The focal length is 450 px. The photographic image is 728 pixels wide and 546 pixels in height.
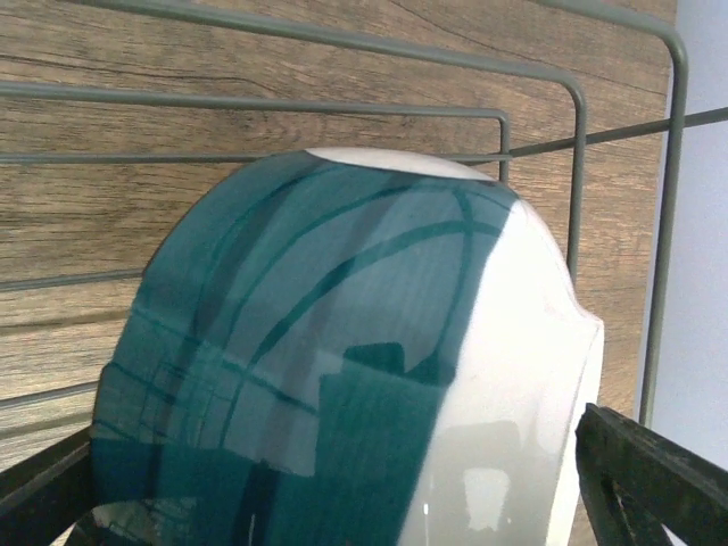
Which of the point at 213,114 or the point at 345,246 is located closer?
the point at 345,246

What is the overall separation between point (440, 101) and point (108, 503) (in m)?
0.171

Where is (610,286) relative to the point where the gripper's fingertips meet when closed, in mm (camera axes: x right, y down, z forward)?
(143, -27, 162)

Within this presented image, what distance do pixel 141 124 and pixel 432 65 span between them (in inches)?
4.38

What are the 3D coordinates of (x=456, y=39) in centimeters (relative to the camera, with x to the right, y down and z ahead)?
(3.9, -9.5, 18.0)

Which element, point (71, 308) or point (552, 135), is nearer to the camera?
point (71, 308)

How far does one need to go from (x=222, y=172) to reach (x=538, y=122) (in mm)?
149

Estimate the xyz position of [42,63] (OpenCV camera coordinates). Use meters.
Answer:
(-0.086, -0.056, 0.118)

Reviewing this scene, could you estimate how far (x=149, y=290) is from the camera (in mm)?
68

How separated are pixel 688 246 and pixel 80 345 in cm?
35.6

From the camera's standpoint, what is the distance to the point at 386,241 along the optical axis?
6.6 centimetres

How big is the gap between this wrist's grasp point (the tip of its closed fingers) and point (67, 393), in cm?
9.7

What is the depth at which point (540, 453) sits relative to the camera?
0.065 m

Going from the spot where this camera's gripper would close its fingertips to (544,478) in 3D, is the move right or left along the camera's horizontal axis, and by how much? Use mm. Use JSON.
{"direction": "right", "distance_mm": 26}

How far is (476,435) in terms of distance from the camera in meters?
0.059

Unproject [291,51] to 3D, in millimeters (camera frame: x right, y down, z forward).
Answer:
(-24, -75, 149)

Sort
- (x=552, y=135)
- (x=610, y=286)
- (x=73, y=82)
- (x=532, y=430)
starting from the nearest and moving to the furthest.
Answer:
(x=532, y=430) → (x=73, y=82) → (x=552, y=135) → (x=610, y=286)

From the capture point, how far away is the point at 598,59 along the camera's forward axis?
222 millimetres

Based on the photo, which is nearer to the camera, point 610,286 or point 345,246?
point 345,246

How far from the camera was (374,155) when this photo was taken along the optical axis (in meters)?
0.088

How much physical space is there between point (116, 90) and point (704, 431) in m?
0.393

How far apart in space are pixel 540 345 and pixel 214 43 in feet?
0.428

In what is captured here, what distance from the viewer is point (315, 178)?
7.6 cm

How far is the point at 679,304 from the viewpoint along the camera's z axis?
0.312 metres

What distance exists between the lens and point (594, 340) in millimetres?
81

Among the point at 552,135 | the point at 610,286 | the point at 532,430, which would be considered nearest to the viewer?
the point at 532,430

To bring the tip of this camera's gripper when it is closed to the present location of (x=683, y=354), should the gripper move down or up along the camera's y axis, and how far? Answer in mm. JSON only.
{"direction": "down", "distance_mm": 24}
